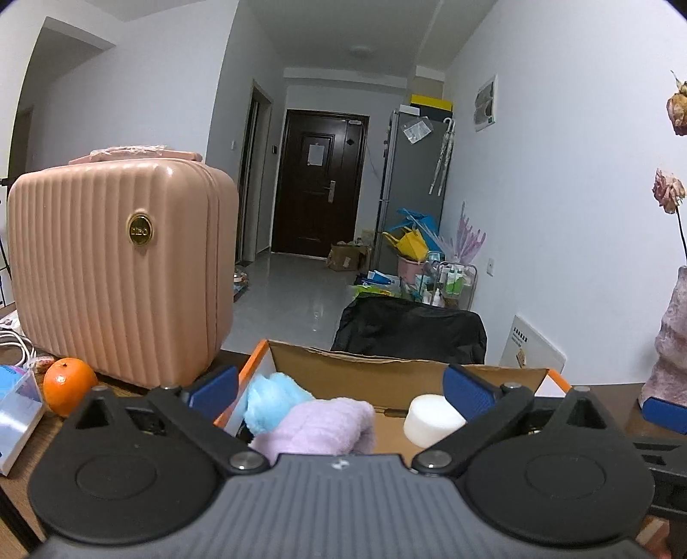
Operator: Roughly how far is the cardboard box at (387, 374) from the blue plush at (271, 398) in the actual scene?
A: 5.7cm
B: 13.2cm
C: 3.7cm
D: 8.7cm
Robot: B
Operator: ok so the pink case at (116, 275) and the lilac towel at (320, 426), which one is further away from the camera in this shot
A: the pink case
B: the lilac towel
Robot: A
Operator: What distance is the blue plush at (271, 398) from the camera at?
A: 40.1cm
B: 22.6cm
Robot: B
